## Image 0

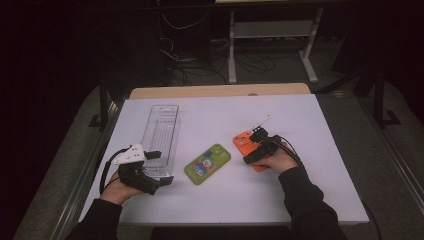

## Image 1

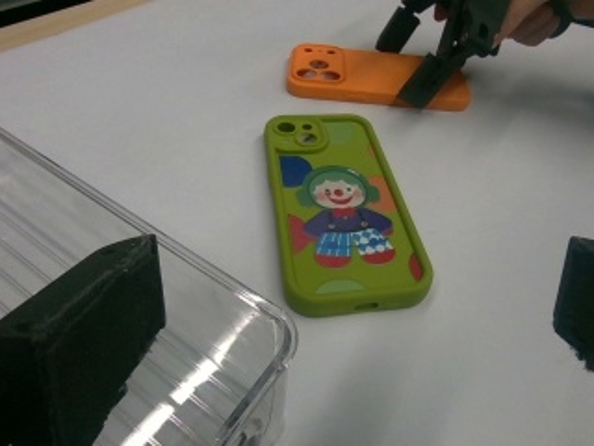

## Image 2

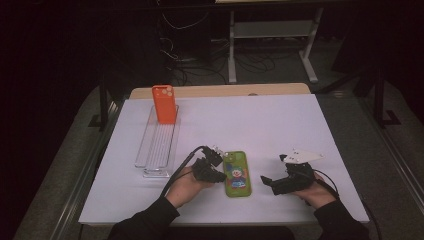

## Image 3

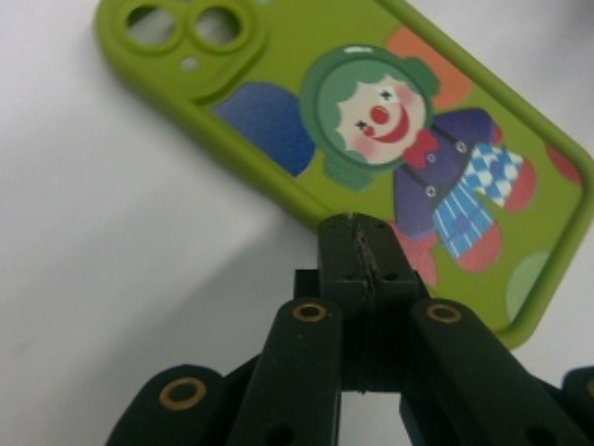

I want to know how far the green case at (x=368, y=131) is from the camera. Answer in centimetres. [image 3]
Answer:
11.9 centimetres
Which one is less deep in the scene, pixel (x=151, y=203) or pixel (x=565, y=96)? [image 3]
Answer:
Pixel (x=151, y=203)
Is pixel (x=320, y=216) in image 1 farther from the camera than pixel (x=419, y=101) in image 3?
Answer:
Yes
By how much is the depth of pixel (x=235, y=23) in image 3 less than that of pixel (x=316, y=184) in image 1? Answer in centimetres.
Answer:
12.1 centimetres
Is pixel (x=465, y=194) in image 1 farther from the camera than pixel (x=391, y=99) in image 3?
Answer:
Yes
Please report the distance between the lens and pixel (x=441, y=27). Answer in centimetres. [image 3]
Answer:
14.0 centimetres
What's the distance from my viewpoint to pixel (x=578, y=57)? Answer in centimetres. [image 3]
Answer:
14.8 centimetres
